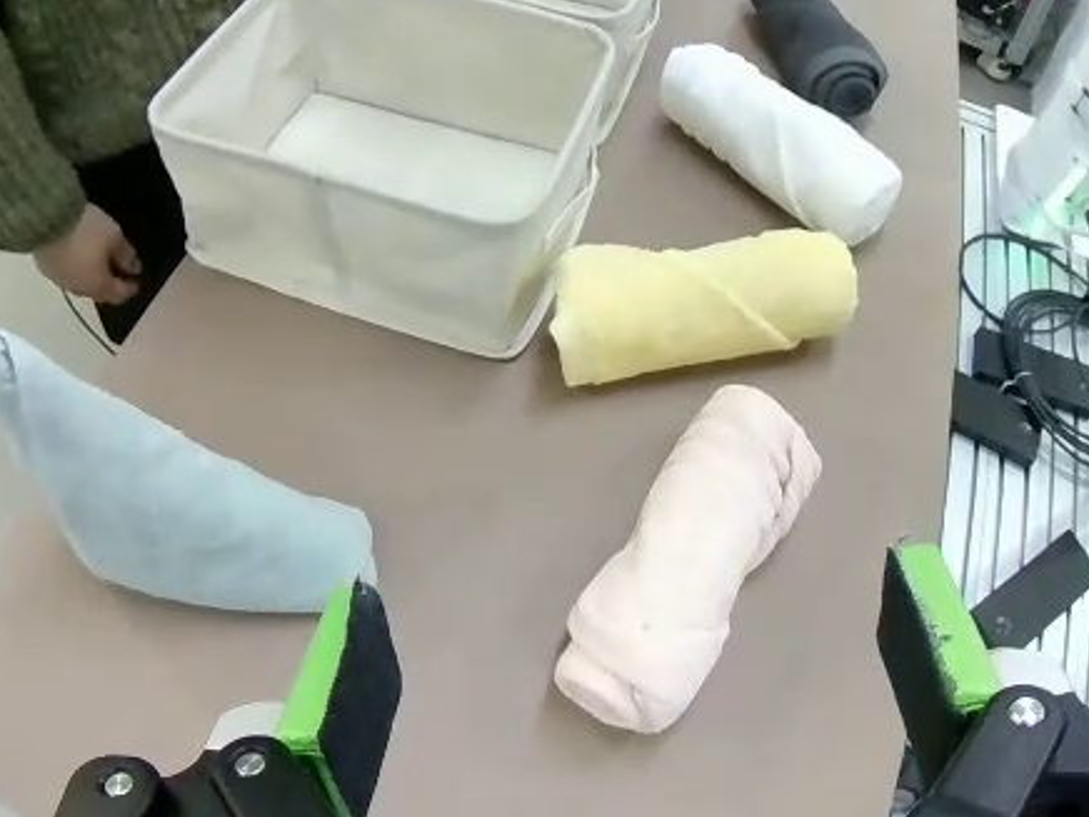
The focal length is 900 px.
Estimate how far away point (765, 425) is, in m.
0.529
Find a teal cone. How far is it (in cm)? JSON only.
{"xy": [156, 505], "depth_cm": 43.2}
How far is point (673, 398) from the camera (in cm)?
63.1
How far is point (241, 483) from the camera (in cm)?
47.2
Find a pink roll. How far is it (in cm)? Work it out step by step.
Location: (690, 558)
Opposite edges: (634, 526), (737, 592)
Apparent span = √((737 − 634)² + (592 − 526)²) = 122 px
Actual span ≈ 6.9 cm
Distance from the camera = focal length × actual span ÷ apparent span = 900 × 6.9 ÷ 122 = 50.9 cm
